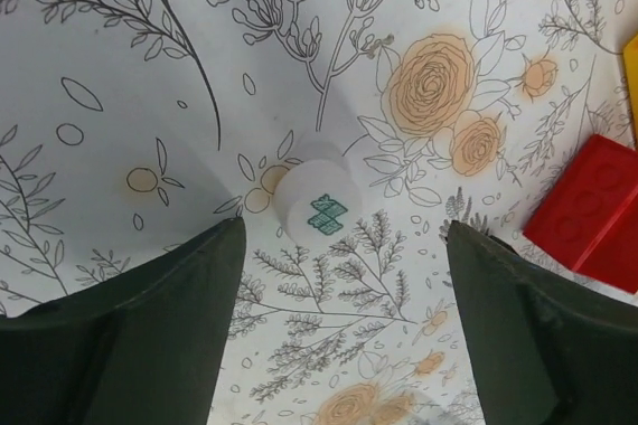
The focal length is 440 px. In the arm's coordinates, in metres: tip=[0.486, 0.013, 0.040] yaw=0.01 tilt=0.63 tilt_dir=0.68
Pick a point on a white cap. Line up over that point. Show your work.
White cap: pixel (317, 197)
Spot straight below the gripper: (338, 223)
Error right in the picture ≈ -0.007 m
Error up in the picture ≈ 0.011 m
Picture right, in the arm's axes = (cos(yaw), sin(yaw)) = (cos(0.01), sin(0.01)) = (1.000, 0.010)
Picture up, in the arm's axes = (-sin(yaw), cos(yaw)) = (-0.010, 1.000)
Move = error right × picture right + error up × picture up = -0.007 × (1.000, 0.010) + 0.011 × (-0.010, 1.000) = (-0.007, 0.011) m
Target = tip + move = (0.486, 0.013) + (-0.007, 0.011) = (0.479, 0.024) m
Distance to move = √((-0.007)² + 0.011²) = 0.013 m
Lined up before the move (within 0.02 m)? 0.013 < 0.02, so yes
